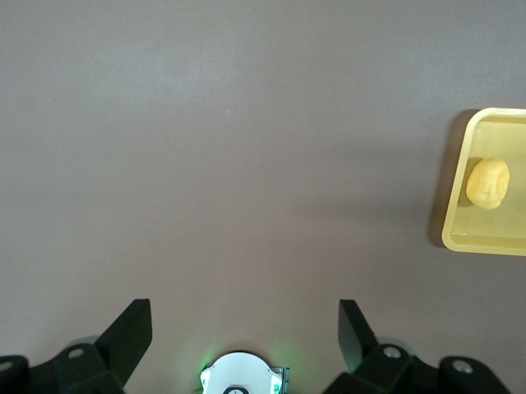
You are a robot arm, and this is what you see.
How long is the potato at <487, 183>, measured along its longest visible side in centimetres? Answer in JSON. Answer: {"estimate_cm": 8.9}
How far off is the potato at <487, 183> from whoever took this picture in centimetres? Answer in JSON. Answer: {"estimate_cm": 54.1}
